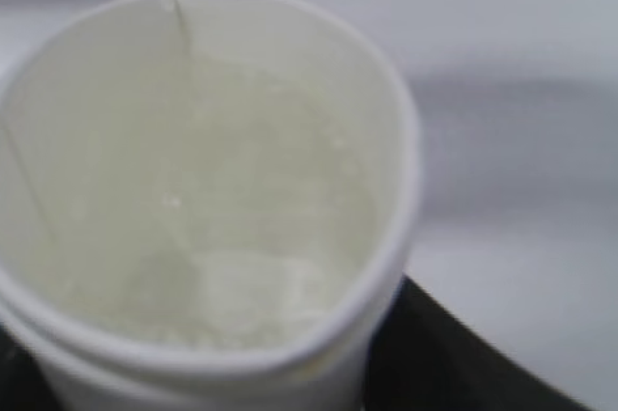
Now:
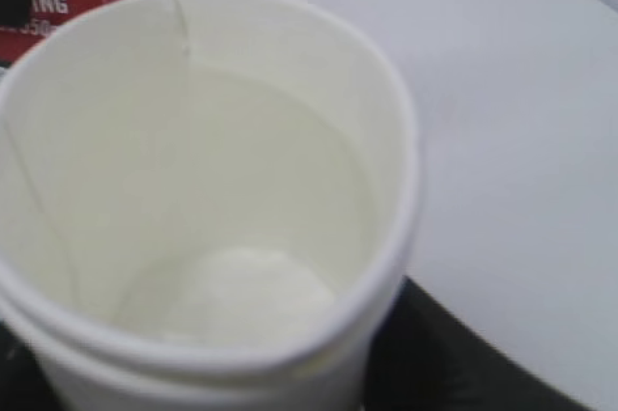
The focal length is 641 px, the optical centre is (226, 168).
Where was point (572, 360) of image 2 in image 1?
out of view
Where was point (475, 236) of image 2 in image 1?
out of view
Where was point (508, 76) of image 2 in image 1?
out of view
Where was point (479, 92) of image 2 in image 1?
out of view
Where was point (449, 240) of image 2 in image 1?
out of view
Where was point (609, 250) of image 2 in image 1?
out of view
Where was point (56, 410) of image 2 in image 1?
on the gripper
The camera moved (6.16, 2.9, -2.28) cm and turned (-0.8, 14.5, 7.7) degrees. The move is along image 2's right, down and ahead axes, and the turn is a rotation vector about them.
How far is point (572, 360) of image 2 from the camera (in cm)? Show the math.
In image 1: out of view, so can't triangulate
Depth ≈ 21.0 cm
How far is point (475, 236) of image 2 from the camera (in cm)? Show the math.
In image 1: out of view, so can't triangulate
Depth ≈ 25.0 cm
